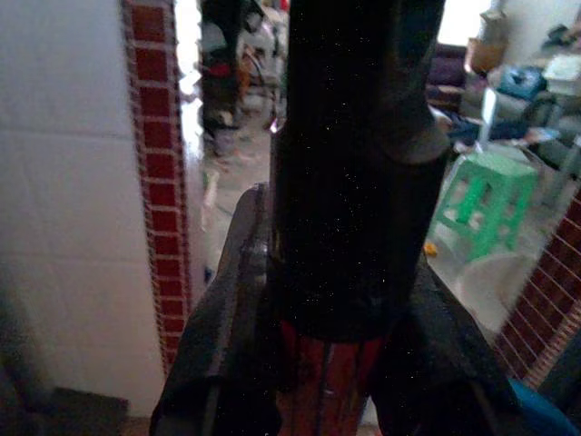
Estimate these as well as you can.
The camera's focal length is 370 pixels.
Depth estimate for pixel x=541, y=347, please.
[a] 65.0 centimeters
[b] 130.8 centimeters
[c] 185.5 centimeters
[d] 92.2 centimeters
[d]
Tell me the distance from the camera to pixel x=241, y=208.
[a] 5.1 centimeters
[b] 1.9 centimeters
[c] 3.1 centimeters
[d] 8.4 centimeters
[d]
Can you tell how far pixel x=18, y=196 is from the camera?
[a] 129.8 centimeters
[b] 60.5 centimeters
[b]
Length of the straight line joining pixel x=101, y=206 and pixel x=18, y=196?
[a] 19.4 centimeters
[b] 28.3 centimeters
[c] 41.4 centimeters
[d] 13.2 centimeters
[d]
Tell me how far it is between pixel x=101, y=274 and pixel x=497, y=340.
[a] 223.5 centimeters
[b] 50.1 centimeters
[c] 105.8 centimeters
[d] 472.0 centimeters
[c]
is pixel x=39, y=156 behind pixel x=101, y=274 depth-wise
[a] Yes
[b] No
[b]
how far away is pixel x=497, y=340 from the camera in this shot
[a] 24.7 centimeters
[b] 107.1 centimeters
[c] 51.4 centimeters
[d] 223.1 centimeters
[b]
